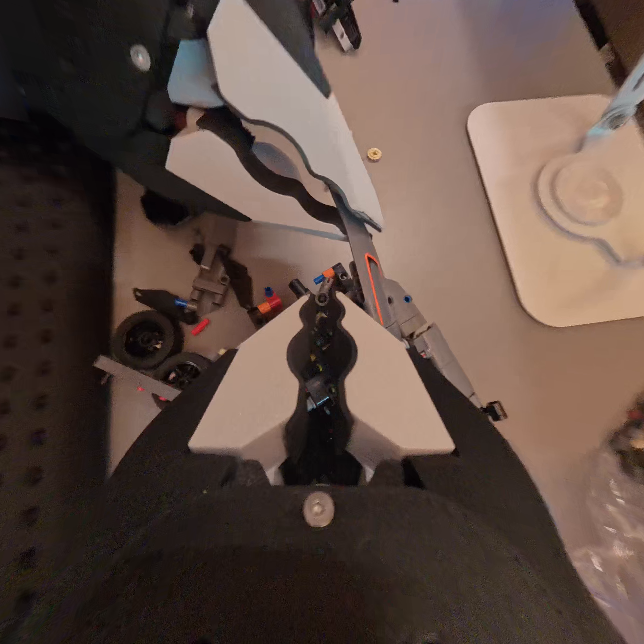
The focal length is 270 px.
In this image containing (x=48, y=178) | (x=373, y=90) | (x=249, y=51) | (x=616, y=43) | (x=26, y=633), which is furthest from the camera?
(x=616, y=43)

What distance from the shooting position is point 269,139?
252 millimetres

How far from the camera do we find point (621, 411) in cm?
20.6

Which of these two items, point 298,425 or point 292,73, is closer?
point 298,425

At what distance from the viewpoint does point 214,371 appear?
3.32 inches

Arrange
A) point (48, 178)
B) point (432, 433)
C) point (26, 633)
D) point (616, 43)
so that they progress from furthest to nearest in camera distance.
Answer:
point (616, 43) → point (48, 178) → point (432, 433) → point (26, 633)

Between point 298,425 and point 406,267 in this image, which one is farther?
point 406,267

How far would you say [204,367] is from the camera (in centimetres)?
19.0

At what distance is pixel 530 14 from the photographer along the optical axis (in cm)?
30.0

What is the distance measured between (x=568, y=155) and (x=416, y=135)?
0.457 feet

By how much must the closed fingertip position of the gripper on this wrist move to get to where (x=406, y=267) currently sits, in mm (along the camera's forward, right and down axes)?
(76, 71, -31)

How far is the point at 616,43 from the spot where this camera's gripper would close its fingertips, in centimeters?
45.2

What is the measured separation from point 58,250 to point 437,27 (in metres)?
0.424

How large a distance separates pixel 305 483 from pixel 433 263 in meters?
0.195

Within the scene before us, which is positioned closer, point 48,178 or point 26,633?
point 26,633

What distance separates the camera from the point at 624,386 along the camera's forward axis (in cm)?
21.1

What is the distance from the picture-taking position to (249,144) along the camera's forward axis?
0.128 meters

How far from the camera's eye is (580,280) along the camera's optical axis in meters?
0.227

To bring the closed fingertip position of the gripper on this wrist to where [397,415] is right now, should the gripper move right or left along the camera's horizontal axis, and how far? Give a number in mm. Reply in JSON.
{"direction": "right", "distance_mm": 19}

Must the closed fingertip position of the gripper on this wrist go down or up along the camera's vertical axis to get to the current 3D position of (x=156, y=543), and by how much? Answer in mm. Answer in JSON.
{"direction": "down", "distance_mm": 52}

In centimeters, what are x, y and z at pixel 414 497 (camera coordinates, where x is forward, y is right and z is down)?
(5.1, 1.8, 3.3)

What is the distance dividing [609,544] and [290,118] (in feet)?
1.060

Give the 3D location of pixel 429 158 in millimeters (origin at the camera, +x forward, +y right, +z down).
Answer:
(254, 101, -154)

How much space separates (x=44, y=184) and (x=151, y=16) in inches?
8.22

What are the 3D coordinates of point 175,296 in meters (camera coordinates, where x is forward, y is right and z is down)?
(0.212, -0.114, -0.020)

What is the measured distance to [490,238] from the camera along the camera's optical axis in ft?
0.776

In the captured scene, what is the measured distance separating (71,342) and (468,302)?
0.297 metres
